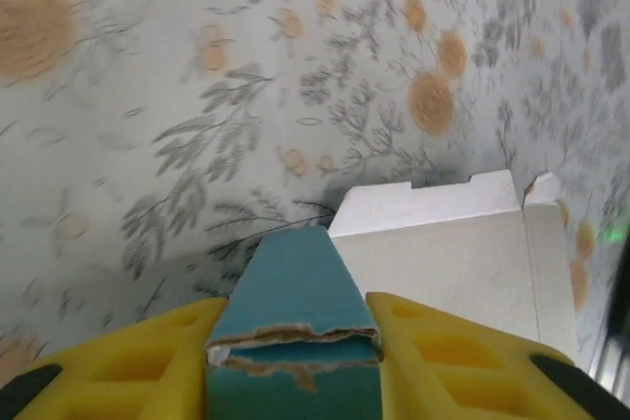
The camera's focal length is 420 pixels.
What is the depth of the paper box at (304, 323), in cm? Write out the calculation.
True span ≈ 2.7 cm
Edges: (218, 323), (374, 323)
Apparent span = 374 - 218 = 156 px
Distance = focal length * true span / apparent span = 420 * 2.7 / 156 = 7.3 cm
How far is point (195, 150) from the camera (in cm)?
18.2
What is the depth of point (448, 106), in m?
0.268
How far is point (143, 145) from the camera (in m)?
0.171
